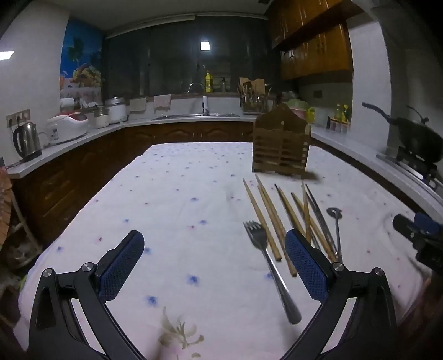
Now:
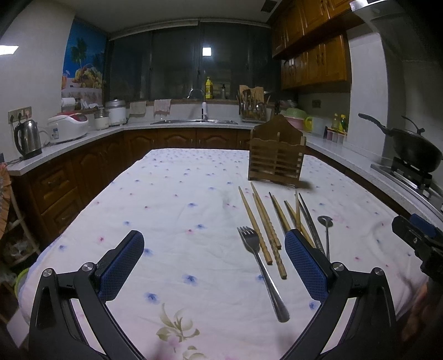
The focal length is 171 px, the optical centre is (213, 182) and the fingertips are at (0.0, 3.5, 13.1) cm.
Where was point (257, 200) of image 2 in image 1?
[262, 192]
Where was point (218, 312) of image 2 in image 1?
[223, 315]
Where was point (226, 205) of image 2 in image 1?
[230, 198]
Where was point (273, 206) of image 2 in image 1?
[280, 199]
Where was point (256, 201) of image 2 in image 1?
[261, 193]
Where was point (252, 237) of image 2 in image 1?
[259, 232]
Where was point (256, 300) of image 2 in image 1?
[265, 301]
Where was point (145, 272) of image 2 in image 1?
[145, 273]
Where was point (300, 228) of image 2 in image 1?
[309, 220]
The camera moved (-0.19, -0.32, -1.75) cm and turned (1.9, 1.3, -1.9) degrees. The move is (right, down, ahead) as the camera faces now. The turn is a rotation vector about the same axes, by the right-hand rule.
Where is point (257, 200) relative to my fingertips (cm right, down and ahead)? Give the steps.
Match in image 1: (262, 192)
Lens distortion: small
With the camera's turn undone = (262, 192) rotated by (-1.9, -1.3, 1.9) degrees = (258, 199)
Shift in x = 258 - 257 = 1 px, too small to triangulate
Estimated depth ≈ 35.9 cm
Right of the camera ≈ 9.5 cm
Down from the camera ≈ 3.9 cm
From the fingertips = (right, down, depth) - fingertips = (9.5, 3.9, 35.9) - (0.0, 3.5, 13.1) = (9.5, 0.4, 22.8) cm
Between the fingers? no
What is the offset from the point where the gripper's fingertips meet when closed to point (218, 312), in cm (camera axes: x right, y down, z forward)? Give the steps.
Match in image 1: (223, 315)
Lens distortion: too large to triangulate
Estimated depth ≈ 13.9 cm
Right of the camera ≈ 0.5 cm
Down from the camera ≈ 13.4 cm
From the fingertips = (right, down, depth) - fingertips = (0.5, 13.4, 13.9) - (0.0, 3.5, 13.1) = (0.5, 9.9, 0.8) cm
Between the fingers? no
